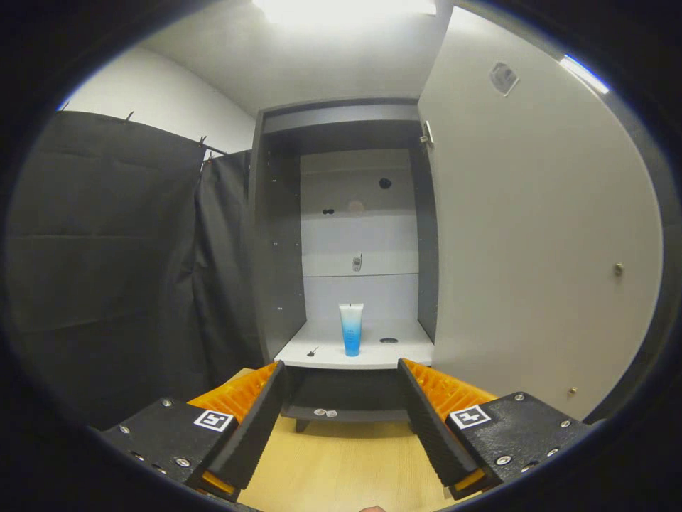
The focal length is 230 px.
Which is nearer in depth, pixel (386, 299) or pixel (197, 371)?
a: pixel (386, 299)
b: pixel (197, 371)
a
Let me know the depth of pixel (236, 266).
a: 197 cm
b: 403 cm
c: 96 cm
c
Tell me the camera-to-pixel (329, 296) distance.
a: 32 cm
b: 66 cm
b
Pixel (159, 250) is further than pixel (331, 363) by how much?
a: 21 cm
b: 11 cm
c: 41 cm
c
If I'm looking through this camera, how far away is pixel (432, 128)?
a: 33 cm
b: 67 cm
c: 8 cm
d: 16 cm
a
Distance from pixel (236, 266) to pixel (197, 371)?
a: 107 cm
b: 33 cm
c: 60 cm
c
